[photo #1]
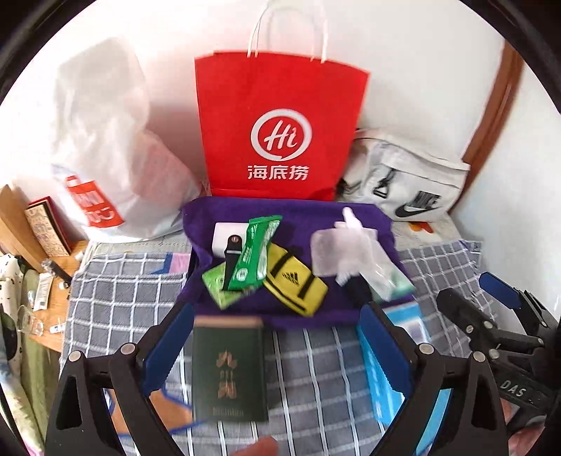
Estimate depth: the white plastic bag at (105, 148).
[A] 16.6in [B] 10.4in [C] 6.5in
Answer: C
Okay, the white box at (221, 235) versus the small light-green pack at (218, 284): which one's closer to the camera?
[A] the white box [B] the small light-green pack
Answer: B
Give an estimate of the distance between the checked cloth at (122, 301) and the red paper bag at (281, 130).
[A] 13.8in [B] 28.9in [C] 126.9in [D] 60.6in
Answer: A
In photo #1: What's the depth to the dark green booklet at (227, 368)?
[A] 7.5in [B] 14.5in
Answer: A
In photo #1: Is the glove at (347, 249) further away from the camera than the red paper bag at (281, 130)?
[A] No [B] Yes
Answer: B
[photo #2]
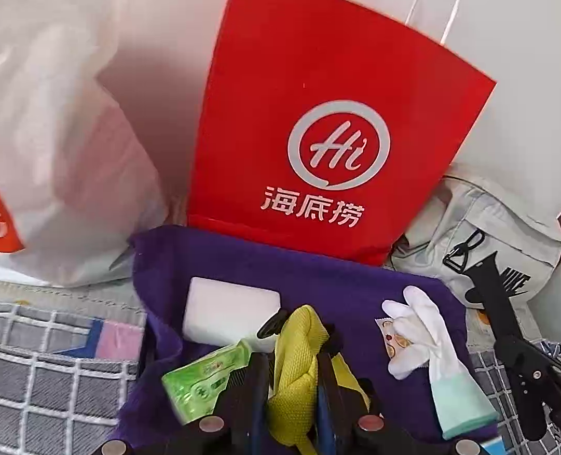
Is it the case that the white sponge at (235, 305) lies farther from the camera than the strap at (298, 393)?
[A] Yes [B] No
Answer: A
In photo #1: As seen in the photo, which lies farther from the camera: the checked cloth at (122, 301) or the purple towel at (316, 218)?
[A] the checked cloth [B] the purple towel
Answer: B
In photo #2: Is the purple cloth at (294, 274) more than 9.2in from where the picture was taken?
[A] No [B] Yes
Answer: B
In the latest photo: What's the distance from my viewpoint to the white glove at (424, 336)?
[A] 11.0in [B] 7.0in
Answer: A
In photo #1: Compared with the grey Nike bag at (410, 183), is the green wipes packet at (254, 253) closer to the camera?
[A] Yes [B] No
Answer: A
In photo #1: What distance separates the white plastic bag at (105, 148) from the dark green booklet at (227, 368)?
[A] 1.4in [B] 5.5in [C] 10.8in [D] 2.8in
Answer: C
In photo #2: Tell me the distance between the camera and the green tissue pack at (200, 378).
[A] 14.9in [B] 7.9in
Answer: B
